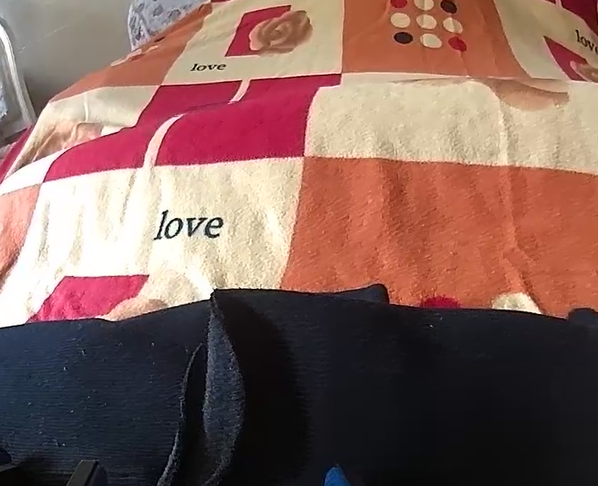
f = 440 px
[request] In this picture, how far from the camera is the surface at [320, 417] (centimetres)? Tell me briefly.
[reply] 12.2 centimeters.
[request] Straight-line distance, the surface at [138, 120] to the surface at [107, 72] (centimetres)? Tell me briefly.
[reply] Around 22.7 centimeters.
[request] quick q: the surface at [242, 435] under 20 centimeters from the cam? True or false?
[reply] True
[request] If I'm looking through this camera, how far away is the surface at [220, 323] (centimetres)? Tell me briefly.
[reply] Approximately 13.5 centimeters.
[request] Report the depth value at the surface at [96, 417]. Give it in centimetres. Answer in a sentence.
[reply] I'd estimate 15.6 centimeters.
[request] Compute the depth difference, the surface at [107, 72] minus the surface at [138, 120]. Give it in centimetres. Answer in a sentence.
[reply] The surface at [107, 72] is farther by 13.7 centimeters.
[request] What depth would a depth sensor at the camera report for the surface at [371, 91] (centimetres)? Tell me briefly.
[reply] 32.0 centimeters from the camera.
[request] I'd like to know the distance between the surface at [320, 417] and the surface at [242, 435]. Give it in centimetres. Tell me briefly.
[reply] Roughly 2.4 centimeters in a straight line.
